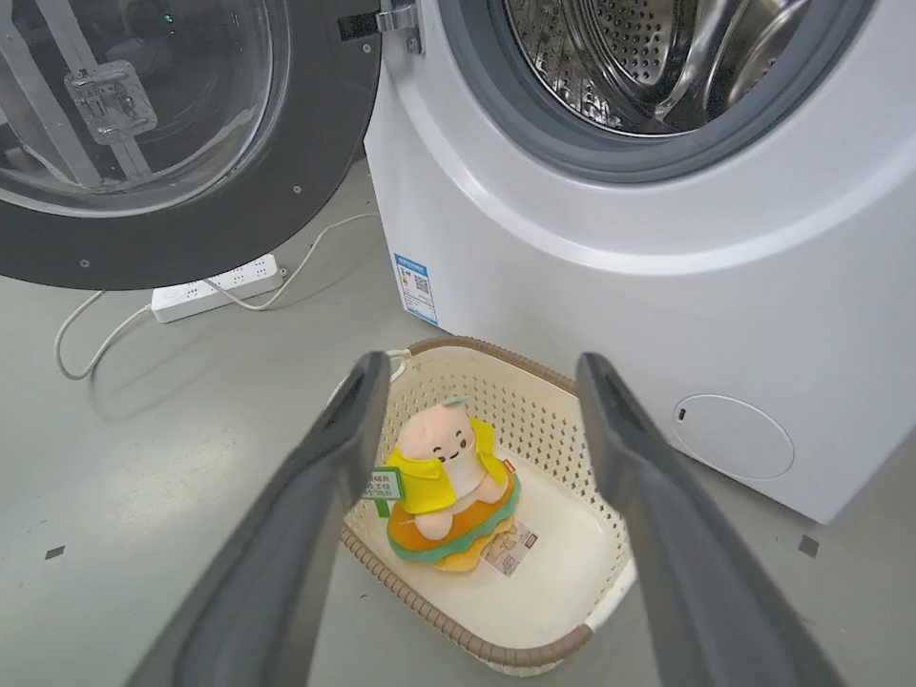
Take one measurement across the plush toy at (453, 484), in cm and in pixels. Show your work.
Real span: about 17.1 cm
Endpoints: (453, 399), (455, 570)
Span in pixels = sqrt((455 - 453)^2 + (570 - 399)^2) = 171 px
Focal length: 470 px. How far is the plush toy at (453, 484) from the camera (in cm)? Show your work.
Distance = focal length * real span / span in pixels = 470 * 17.1 / 171 = 47.0 cm
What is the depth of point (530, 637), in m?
0.428
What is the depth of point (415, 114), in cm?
51.0
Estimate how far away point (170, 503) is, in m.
0.581
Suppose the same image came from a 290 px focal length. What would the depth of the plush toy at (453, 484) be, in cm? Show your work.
Distance = focal length * real span / span in pixels = 290 * 17.1 / 171 = 29.0 cm
